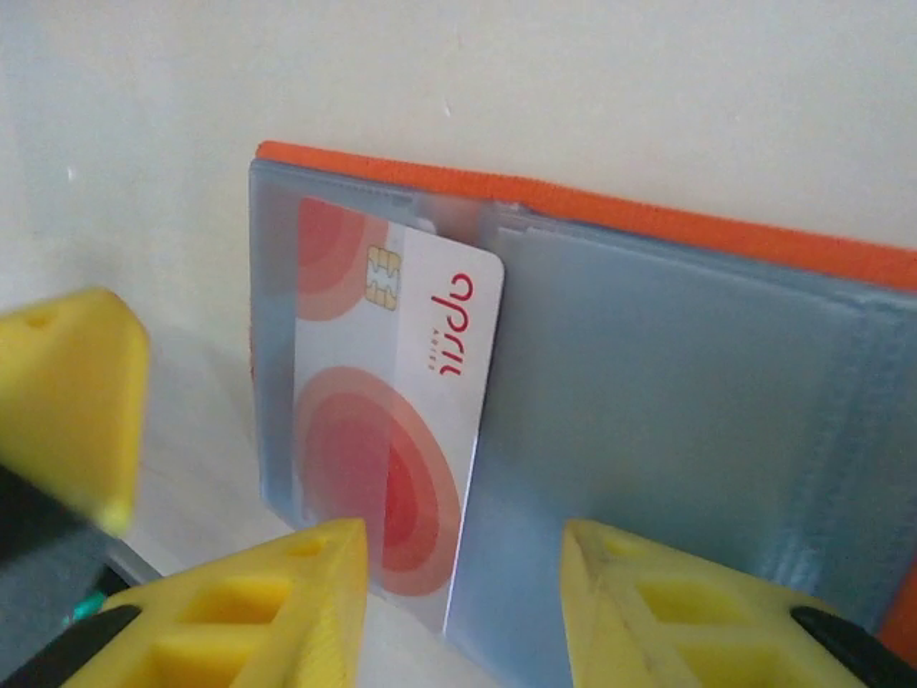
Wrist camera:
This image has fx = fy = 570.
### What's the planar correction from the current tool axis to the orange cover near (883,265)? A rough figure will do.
right by 5 cm; up by 5 cm

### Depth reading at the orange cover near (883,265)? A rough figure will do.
7 cm

